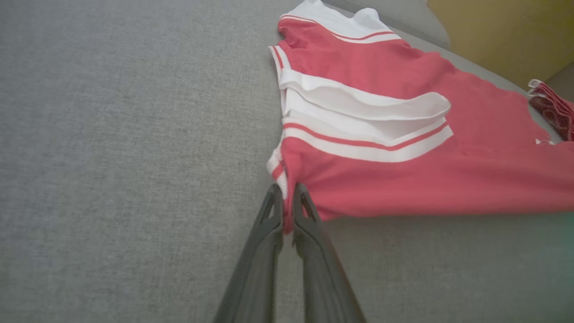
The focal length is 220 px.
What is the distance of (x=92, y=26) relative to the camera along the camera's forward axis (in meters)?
0.159

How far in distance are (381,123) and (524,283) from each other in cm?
19.4

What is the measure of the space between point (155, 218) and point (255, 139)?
3.01 inches

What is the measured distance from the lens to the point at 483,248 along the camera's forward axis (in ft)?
0.575

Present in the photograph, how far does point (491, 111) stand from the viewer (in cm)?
24.6

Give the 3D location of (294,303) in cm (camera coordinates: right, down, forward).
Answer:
(0.5, 7.3, 12.0)

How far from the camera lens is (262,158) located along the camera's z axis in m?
0.146

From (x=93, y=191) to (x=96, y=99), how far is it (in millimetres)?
61

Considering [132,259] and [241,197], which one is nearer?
[132,259]

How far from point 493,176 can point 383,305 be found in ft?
0.475

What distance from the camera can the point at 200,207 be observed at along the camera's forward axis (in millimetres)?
122

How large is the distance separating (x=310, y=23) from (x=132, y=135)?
0.198m

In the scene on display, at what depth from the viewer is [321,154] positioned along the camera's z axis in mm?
121

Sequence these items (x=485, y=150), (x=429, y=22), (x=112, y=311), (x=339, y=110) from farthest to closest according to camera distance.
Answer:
(x=429, y=22) > (x=485, y=150) > (x=339, y=110) > (x=112, y=311)

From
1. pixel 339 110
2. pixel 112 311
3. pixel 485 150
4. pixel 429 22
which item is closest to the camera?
pixel 112 311

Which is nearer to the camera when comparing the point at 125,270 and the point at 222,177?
the point at 125,270

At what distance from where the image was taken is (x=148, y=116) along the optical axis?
0.445ft

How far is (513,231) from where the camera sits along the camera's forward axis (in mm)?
195

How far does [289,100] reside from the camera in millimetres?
164

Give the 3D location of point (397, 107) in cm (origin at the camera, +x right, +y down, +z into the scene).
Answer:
(8.8, -5.0, 17.3)

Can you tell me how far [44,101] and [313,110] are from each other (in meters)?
0.168

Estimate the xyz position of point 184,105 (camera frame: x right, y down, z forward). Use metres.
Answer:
(-0.069, -0.044, 0.146)

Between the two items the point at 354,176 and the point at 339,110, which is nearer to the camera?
the point at 354,176
